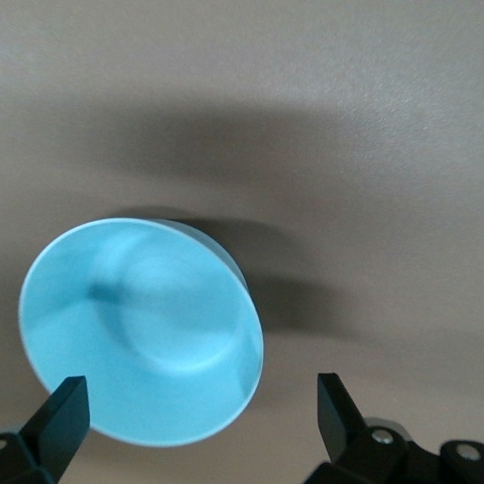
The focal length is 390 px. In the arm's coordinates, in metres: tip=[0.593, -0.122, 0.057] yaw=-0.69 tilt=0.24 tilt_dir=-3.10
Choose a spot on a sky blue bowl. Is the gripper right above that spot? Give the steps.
Sky blue bowl: pixel (136, 305)
Spot straight below the gripper: (229, 317)
Gap right in the picture ≈ -0.056 m
Gap up in the picture ≈ 0.003 m
Picture right, in the arm's axes = (cos(yaw), sin(yaw)) = (cos(-0.69), sin(-0.69)) = (0.771, -0.637)
Picture up, in the arm's axes = (-sin(yaw), cos(yaw)) = (0.637, 0.771)
Move = gap right × picture right + gap up × picture up = -0.056 × (0.771, -0.637) + 0.003 × (0.637, 0.771) = (-0.041, 0.038) m
Target = tip + move = (0.593, -0.122) + (-0.041, 0.038) = (0.552, -0.084) m
Distance to move = √((-0.041)² + 0.038²) = 0.056 m
Lined up (within 0.02 m)? 0.056 ≥ 0.02, so no
